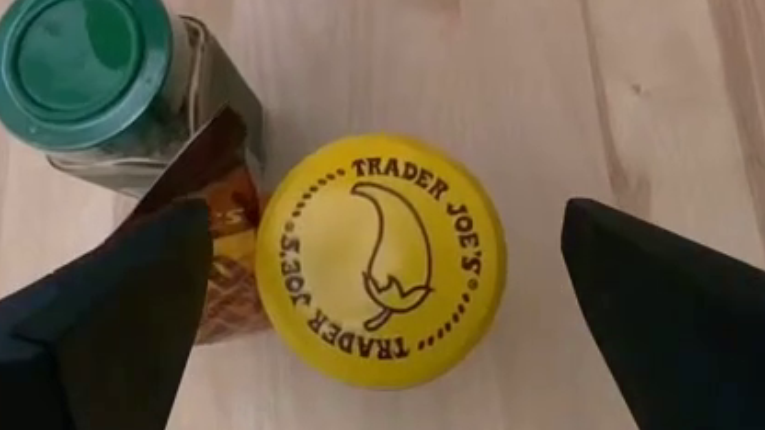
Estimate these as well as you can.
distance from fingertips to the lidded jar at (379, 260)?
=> About 5 millimetres straight-line.
